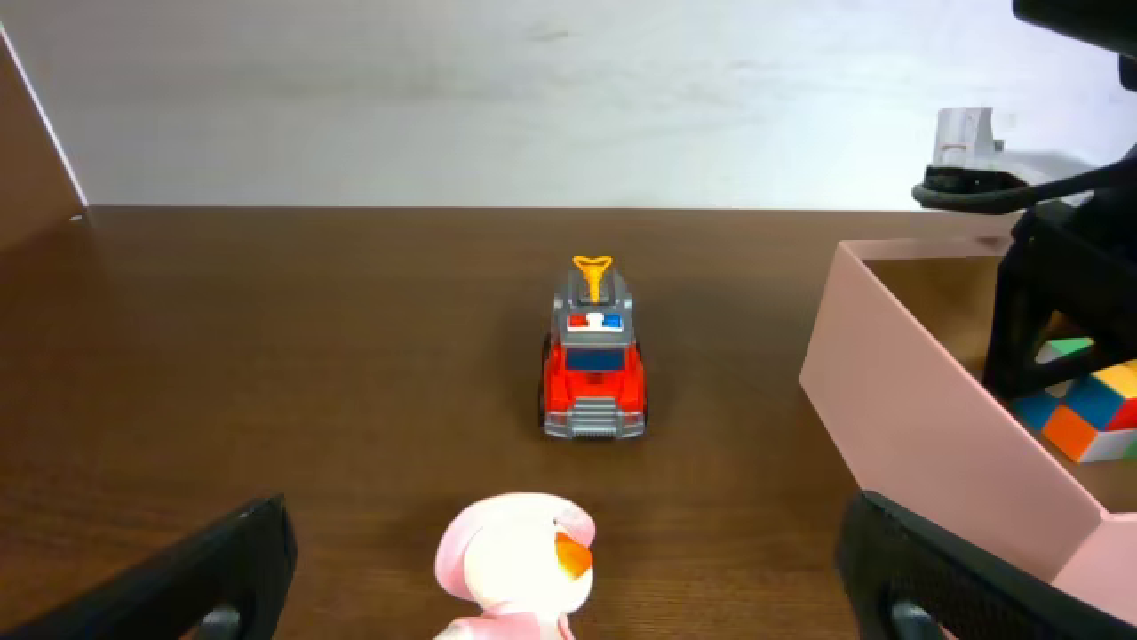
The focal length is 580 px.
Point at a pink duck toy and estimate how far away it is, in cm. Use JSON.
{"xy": [516, 557], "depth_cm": 22.9}
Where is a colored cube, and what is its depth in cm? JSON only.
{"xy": [1091, 445], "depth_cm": 29.8}
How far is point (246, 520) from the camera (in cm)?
8.3
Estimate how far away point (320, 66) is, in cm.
56.0
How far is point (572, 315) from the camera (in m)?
0.326
